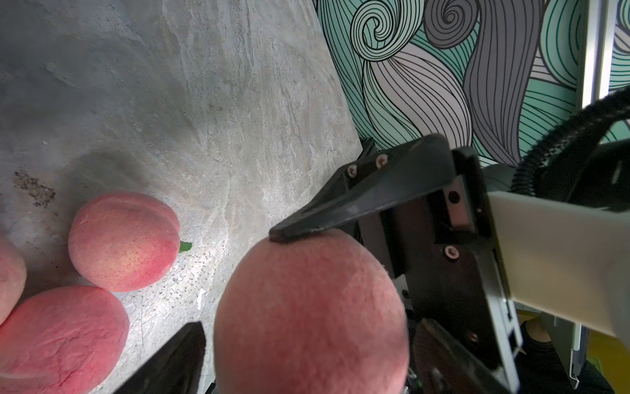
sensor-to-point at [427, 69] distance (centimeters): 53
distance from camera to the point at [267, 73] (centimeters): 38
the point at [114, 344]-the point at [390, 193] closer to camera: point at [390, 193]
